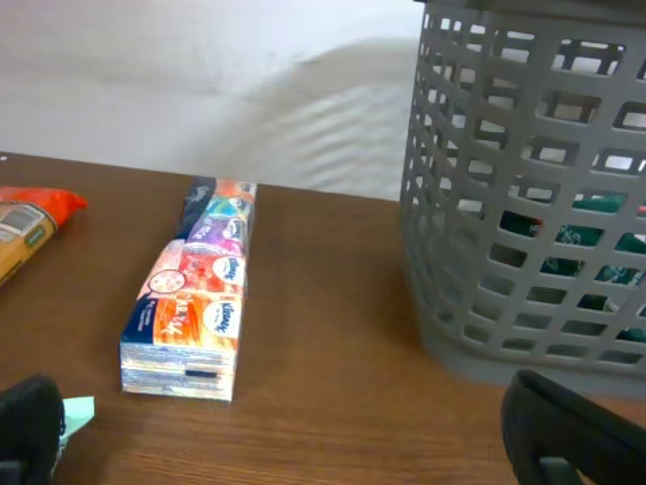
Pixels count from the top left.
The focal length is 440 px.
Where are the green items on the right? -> inside the basket
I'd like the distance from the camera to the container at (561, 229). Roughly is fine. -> 263 millimetres
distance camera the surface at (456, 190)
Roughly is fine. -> 287 millimetres
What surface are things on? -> They are on a brown wooden-looking tabletop.
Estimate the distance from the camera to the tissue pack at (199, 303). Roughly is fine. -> 295 millimetres
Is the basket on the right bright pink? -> No, the basket on the right is grey.
